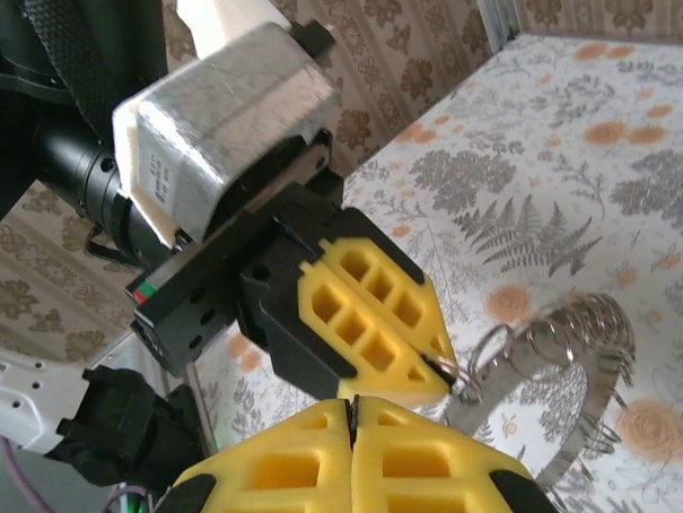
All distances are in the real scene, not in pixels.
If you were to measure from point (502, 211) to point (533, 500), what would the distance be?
0.462 metres

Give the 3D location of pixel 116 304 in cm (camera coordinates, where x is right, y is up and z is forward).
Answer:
(-35.8, -7.6, 70.1)

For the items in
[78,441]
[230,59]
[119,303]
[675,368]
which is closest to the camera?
[230,59]

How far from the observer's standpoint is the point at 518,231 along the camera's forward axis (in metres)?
0.456

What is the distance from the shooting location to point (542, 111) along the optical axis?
559mm

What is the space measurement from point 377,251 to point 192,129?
84 millimetres

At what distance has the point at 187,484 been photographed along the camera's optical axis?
0.061 metres

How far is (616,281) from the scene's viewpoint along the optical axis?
0.370 metres

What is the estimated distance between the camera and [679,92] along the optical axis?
0.469 m

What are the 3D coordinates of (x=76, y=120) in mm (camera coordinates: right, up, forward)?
(-112, 57, 185)

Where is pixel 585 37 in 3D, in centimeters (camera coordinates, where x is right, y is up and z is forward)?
(34.8, 31.2, 61.6)

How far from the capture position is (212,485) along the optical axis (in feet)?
0.200

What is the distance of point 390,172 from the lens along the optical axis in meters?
0.641

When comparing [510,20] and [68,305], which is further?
[510,20]

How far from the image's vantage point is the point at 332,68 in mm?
683

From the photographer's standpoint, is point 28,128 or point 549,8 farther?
point 549,8

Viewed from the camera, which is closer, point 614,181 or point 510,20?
point 614,181

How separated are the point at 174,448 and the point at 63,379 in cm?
13.0

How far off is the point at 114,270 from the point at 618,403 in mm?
661

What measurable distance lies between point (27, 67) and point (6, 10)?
18 millimetres

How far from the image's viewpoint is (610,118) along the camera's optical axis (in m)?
0.494

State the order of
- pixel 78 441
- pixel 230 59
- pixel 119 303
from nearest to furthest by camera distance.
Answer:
pixel 230 59
pixel 78 441
pixel 119 303

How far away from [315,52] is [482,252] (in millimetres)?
387
